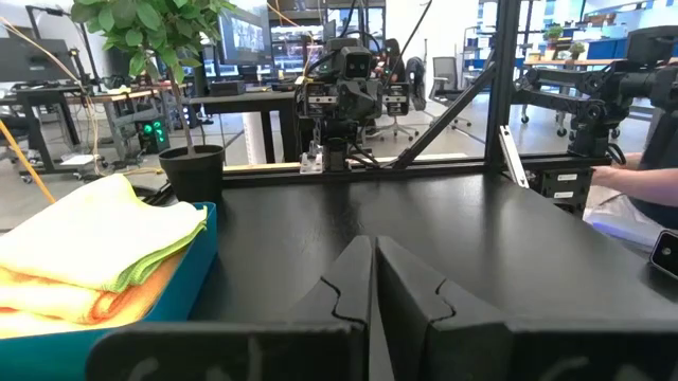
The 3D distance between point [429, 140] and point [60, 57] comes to 4795 mm.
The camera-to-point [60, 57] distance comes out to 3849 mm.
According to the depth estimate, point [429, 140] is 766 mm from the camera.
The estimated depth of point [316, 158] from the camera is 842 mm.
